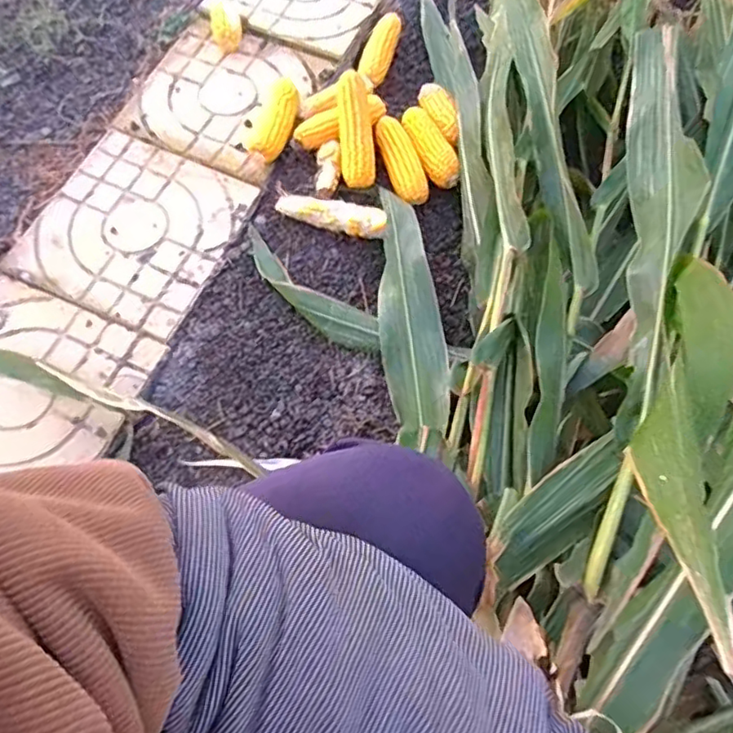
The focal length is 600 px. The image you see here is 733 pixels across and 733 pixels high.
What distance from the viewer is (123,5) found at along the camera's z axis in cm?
107.6

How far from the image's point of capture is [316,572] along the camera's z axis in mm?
303

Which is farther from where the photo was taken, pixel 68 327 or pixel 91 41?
pixel 91 41

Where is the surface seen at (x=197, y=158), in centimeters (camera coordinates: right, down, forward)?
(-26.8, -33.0, 95.1)

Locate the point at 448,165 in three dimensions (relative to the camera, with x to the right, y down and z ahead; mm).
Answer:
(124, -304, 905)

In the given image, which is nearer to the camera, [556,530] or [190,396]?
[556,530]

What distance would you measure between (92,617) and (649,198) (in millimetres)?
717

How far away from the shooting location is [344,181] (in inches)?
36.06

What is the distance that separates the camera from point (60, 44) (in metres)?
1.036

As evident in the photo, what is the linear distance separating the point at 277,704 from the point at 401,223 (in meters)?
0.673

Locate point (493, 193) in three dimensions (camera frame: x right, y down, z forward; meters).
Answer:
(0.171, -0.234, 0.807)

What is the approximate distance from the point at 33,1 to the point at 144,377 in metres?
0.768

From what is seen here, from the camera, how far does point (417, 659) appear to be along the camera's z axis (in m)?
0.288

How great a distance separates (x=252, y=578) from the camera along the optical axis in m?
0.295

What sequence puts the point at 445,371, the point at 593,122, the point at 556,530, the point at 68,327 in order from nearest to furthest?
the point at 556,530 < the point at 445,371 < the point at 68,327 < the point at 593,122

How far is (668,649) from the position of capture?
18.70 inches

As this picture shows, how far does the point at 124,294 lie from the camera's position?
2.793ft

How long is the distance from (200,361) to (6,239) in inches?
14.47

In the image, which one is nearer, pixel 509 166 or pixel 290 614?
pixel 290 614

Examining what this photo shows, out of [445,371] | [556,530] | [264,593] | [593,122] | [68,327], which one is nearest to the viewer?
[264,593]

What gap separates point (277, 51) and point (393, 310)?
54.9cm

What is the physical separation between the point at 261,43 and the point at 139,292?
1.657 ft

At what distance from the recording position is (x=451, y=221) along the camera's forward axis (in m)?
0.905
